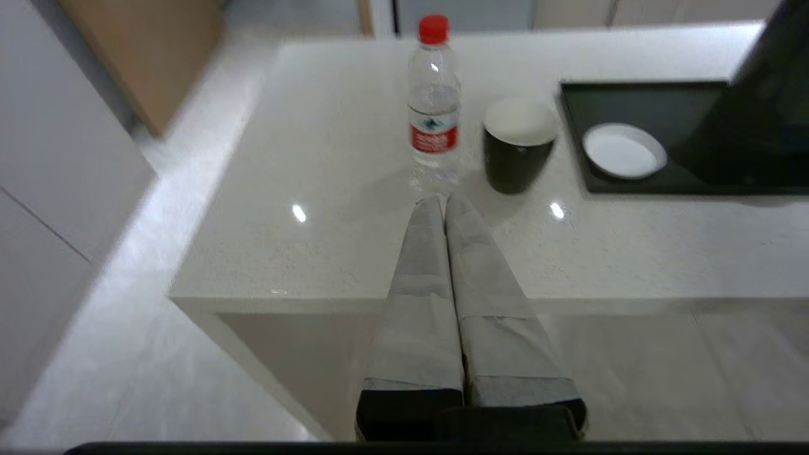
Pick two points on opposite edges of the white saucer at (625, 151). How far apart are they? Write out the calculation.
Physical size ~ 10.8 cm
Edges: (586, 132), (659, 169)
Size in pixels = sqrt((659 - 586)**2 + (169 - 132)**2) = 82 px
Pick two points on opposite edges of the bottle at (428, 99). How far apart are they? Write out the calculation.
Physical size ~ 5.8 cm
Edges: (407, 99), (459, 99)
Size in pixels = 459 - 407 = 52 px
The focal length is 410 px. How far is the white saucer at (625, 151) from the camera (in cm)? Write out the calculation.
Distance from the camera = focal length * physical size / size in pixels = 410 * 10.8 / 82 = 54.0 cm
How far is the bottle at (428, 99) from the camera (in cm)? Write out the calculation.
Distance from the camera = focal length * physical size / size in pixels = 410 * 5.8 / 52 = 45.7 cm
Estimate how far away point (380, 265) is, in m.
0.482
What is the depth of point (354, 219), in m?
0.528
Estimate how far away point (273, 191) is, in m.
0.566
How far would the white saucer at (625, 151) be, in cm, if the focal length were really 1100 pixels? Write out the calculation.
Distance from the camera = focal length * physical size / size in pixels = 1100 * 10.8 / 82 = 144.9 cm
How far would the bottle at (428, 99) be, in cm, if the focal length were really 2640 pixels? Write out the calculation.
Distance from the camera = focal length * physical size / size in pixels = 2640 * 5.8 / 52 = 294.5 cm
